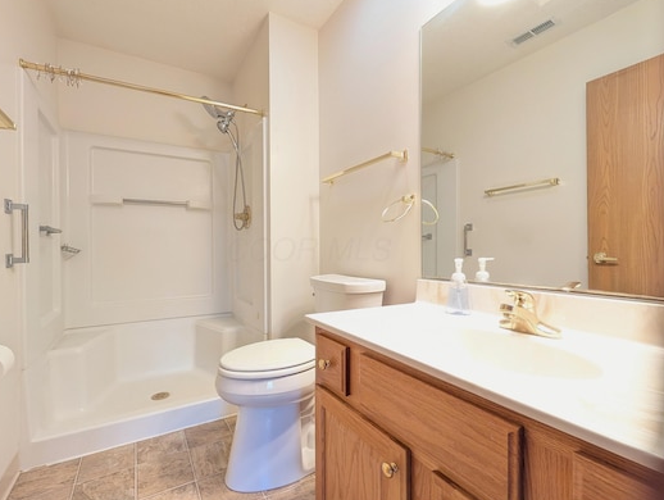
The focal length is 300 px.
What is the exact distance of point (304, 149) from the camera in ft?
5.98

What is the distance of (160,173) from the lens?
2137 millimetres

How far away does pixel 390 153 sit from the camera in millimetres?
1279

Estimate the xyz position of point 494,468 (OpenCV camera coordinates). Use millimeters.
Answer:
(240, 330, 480)

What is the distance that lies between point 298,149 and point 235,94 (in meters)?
0.99

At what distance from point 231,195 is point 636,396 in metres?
2.37

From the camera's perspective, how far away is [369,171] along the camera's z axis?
58.1 inches

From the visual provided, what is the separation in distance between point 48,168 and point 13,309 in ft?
2.93

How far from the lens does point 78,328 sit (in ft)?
6.06

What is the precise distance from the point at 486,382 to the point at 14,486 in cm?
178

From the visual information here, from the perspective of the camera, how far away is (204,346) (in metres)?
2.13

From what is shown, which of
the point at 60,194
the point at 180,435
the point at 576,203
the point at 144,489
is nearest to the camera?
the point at 576,203

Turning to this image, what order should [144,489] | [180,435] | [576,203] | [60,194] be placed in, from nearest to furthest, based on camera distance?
[576,203], [144,489], [180,435], [60,194]

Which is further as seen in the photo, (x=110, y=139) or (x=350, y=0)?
(x=110, y=139)

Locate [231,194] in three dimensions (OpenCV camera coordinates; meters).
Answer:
(-0.83, -0.45, 2.37)

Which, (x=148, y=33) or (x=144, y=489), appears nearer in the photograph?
(x=144, y=489)

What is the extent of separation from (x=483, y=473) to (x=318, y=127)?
1.79m

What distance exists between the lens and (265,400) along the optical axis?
1.15 meters

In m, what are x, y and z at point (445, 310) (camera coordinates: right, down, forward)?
(0.37, 0.20, 1.05)

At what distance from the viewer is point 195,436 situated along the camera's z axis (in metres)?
1.47

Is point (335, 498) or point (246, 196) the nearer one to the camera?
point (335, 498)

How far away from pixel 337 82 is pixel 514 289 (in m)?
1.38

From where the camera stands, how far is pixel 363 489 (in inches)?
29.4
